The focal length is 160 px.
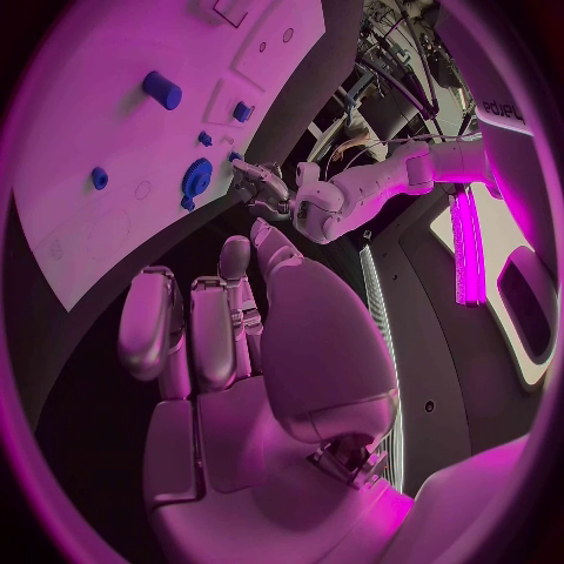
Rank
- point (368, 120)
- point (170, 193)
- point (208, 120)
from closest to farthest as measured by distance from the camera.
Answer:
point (208, 120) → point (170, 193) → point (368, 120)

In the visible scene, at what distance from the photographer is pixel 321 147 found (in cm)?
138.1

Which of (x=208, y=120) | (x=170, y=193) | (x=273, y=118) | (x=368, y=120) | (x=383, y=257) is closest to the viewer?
(x=208, y=120)

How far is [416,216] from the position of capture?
75.61 inches

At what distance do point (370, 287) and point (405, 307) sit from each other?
721 mm

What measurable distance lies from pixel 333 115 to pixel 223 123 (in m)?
1.805

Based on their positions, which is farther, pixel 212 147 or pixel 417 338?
pixel 417 338

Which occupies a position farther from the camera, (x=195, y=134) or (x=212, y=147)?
(x=212, y=147)

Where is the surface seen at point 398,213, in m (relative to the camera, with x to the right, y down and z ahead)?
(2.228, -1.014, 2.309)

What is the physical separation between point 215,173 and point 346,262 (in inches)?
89.07

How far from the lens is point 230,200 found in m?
0.490

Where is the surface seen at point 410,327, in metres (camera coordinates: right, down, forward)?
(1.425, 0.386, 1.321)

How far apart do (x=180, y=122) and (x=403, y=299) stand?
2.195m

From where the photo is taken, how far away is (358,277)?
236.3 centimetres

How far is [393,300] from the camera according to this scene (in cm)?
169.1

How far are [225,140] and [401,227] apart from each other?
2.947 metres

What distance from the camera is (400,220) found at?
7.363 ft

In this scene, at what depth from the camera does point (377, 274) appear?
2.152 m

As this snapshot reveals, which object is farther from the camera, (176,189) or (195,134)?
(176,189)

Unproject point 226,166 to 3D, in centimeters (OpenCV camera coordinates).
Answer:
(-11.2, -20.3, 30.2)

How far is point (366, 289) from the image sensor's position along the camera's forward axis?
2.330 metres

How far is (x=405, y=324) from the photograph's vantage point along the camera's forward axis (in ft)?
4.539

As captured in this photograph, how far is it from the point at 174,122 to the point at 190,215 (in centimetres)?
22.1
